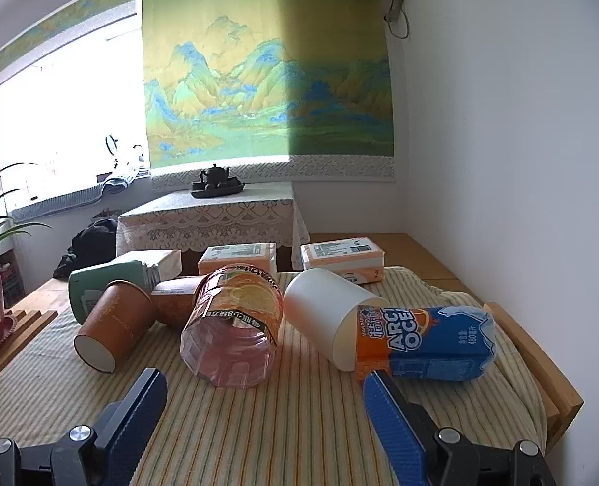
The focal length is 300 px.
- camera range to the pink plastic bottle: 22 cm
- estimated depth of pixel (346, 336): 24 cm
